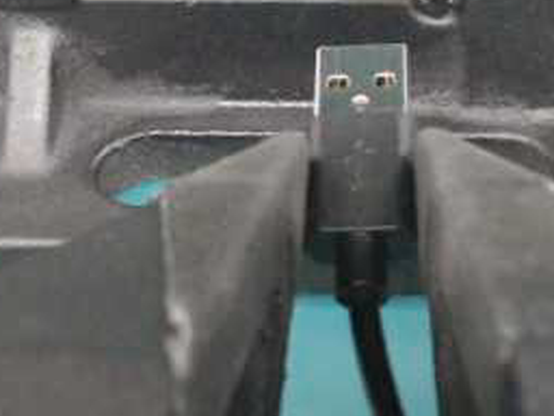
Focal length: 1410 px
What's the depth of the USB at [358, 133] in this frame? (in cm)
16 centimetres
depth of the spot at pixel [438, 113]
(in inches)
9 inches
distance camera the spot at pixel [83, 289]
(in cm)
10 centimetres
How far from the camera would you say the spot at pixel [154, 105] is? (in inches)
9 inches
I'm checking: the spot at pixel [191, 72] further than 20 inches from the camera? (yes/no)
no
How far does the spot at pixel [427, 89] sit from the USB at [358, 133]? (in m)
0.06 metres
